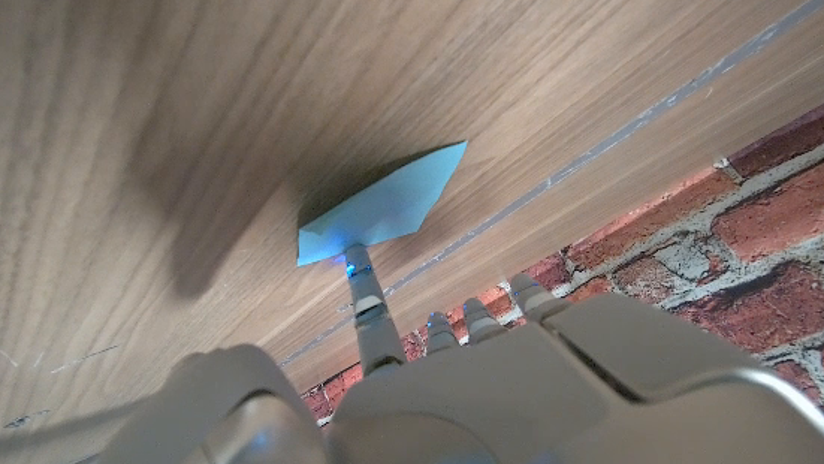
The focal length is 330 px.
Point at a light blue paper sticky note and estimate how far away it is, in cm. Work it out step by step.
Pixel: (380, 216)
Endpoints: (298, 264), (453, 173)
Apparent span = √((453 - 298)² + (264 - 173)²) = 180 px
True span ≈ 9.2 cm
Distance = focal length × true span / apparent span = 330 × 9.2 / 180 = 16.9 cm
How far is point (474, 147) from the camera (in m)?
0.154
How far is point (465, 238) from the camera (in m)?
0.263
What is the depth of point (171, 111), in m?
0.085
